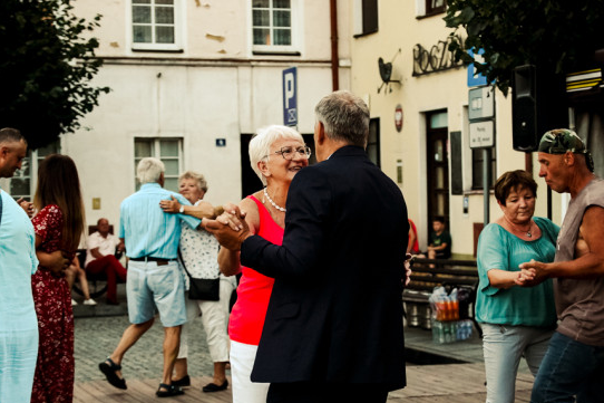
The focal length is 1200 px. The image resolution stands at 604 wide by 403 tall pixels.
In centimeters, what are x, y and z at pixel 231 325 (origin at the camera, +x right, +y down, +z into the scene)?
(-30, 53, 514)

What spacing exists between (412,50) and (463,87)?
2379 millimetres

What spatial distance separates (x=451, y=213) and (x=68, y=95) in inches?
298

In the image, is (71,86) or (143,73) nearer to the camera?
(71,86)

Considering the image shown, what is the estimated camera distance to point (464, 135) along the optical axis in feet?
73.7

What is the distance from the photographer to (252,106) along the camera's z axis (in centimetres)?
2730

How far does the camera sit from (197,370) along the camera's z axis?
1240 cm

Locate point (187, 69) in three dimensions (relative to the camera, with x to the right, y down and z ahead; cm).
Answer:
(-253, -291, 2691)

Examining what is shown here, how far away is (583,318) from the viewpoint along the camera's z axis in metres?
6.02

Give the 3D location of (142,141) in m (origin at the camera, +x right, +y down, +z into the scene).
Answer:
(-3.54, -1.33, 26.85)

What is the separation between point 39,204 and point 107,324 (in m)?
10.7

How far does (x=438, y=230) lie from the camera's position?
2133 centimetres

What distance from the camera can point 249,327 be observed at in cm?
497

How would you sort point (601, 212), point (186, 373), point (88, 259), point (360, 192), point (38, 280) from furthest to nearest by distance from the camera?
1. point (88, 259)
2. point (186, 373)
3. point (38, 280)
4. point (601, 212)
5. point (360, 192)

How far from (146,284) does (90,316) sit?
9237 mm

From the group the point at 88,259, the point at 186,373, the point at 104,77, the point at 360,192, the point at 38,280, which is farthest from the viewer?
the point at 104,77

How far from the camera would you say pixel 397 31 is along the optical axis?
25.3 metres

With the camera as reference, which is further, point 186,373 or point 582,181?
point 186,373

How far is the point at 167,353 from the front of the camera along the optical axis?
1055 centimetres

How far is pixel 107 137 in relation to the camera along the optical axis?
1037 inches

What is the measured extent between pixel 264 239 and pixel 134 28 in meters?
22.7

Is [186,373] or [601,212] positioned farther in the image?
[186,373]

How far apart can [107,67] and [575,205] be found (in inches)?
835
